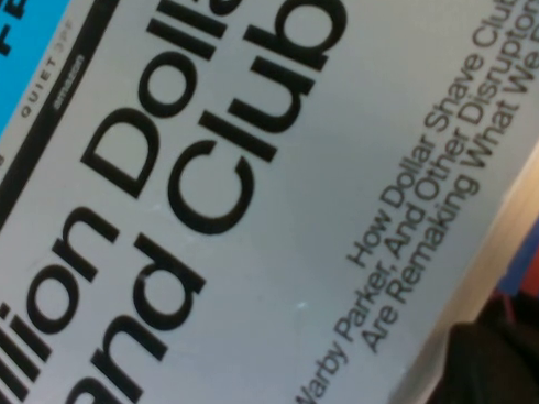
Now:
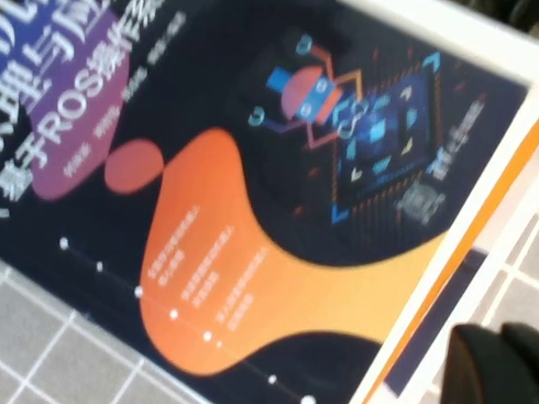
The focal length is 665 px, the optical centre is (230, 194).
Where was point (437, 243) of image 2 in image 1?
out of view
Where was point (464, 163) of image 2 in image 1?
out of view
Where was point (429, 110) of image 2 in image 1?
out of view
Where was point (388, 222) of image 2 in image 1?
out of view
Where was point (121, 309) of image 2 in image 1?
out of view
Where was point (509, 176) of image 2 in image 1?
out of view
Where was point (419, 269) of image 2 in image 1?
out of view
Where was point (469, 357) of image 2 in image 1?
on the gripper
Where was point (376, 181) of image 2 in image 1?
out of view
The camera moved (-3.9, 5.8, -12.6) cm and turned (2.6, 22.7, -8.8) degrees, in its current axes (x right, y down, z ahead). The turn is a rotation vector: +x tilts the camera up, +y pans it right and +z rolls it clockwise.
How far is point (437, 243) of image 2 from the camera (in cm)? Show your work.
In image 1: out of view, so can't triangulate
Depth by eye ≈ 25.2 cm
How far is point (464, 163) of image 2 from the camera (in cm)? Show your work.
In image 1: out of view, so can't triangulate
Depth by eye ≈ 26.1 cm
